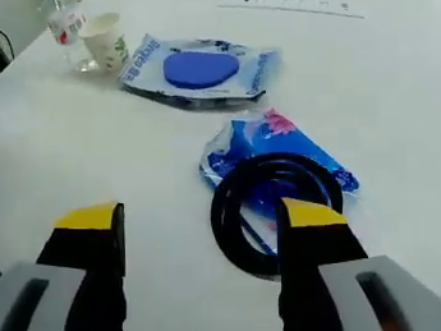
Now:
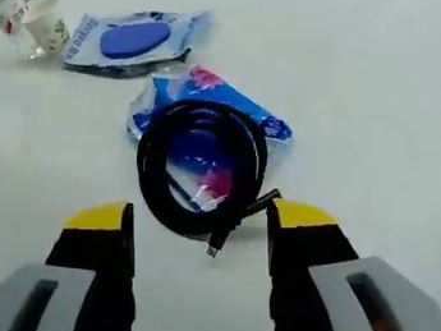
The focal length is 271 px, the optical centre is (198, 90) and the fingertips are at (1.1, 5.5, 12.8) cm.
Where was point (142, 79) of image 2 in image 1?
[212, 116]
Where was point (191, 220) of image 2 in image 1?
[260, 260]
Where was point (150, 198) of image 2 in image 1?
[222, 239]
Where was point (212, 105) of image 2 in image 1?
[297, 159]
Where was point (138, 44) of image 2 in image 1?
[206, 75]
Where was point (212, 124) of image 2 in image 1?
[293, 175]
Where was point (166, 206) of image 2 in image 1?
[237, 247]
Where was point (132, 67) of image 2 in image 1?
[201, 100]
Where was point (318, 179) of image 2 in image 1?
[378, 229]
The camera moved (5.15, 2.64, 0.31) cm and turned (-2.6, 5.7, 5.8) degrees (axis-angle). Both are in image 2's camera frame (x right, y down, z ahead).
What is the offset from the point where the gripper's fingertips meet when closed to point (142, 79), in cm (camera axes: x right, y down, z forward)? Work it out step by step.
Same point in image 1: (212, 116)
Lens distortion: small
Corrected for the turn = (212, 116) rotated by (2.6, -5.7, -5.8) degrees = (187, 103)
Parallax in x = 187 - 142 = 45 px
Pixels from centre = 187 - 198 = -11 px
Depth = (focal length * move right - pixels from centre * move ahead) / parallax = (271 * 5.15 - (-11) * 0.31) / 45 = (1395.65 - (-3.41)) / 45 = 1399.06 / 45 = 31.1 cm
Right of the camera = (x - centre x) * depth / focal length = (142 - 198) * 31.1 / 271 = -6.4 cm
Down from the camera = (y - centre y) * depth / focal length = (79 - 90) * 31.1 / 271 = -1.3 cm
From the fingertips = (right, down, depth) - fingertips = (-6.4, -1.3, 31.1) - (1.1, 5.5, 12.8) = (-7.5, -6.8, 18.3) cm
Would the fingertips close on that exact spot? no
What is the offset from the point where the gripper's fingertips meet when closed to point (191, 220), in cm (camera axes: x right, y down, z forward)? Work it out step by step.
Same point in image 1: (260, 260)
Lens distortion: too large to triangulate
Estimated depth ≈ 18.4 cm
Right of the camera ≈ -0.5 cm
Down from the camera ≈ 9.6 cm
From the fingertips = (right, down, depth) - fingertips = (-0.5, 9.6, 18.4) - (1.1, 5.5, 12.8) = (-1.6, 4.1, 5.6) cm
Would the fingertips close on that exact spot? no
